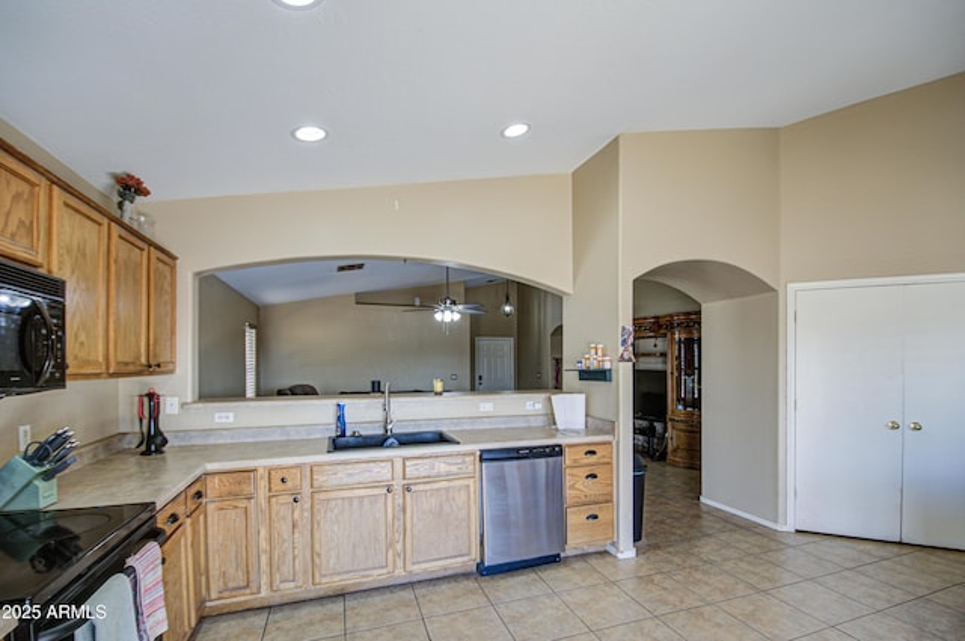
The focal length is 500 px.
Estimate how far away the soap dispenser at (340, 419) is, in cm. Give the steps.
Opposite edges: (341, 402), (341, 437)
Actual span ≈ 24.2 cm
Span in the image = 437 − 402 = 35 px
Depth = focal length × actual span / span in the image = 500 × 24.2 / 35 = 345.7 cm
